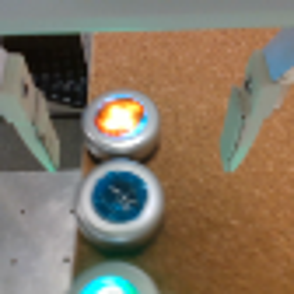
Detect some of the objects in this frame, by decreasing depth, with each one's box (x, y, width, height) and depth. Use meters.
black keyboard: [4, 35, 84, 73]; 1.898 m
perforated metal plate: [0, 172, 80, 122]; 0.773 m
round silver metal container: [80, 91, 81, 70]; 0.303 m
round silver metal container: [77, 158, 87, 90]; 0.262 m
round silver metal container: [70, 262, 88, 32]; 0.249 m

